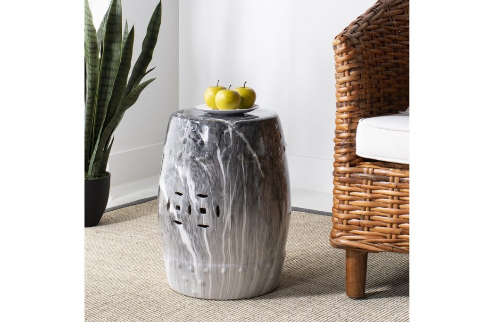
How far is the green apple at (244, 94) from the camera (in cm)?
309.1
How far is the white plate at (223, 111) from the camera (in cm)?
305.9
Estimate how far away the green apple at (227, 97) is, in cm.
304.5
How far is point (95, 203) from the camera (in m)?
3.691
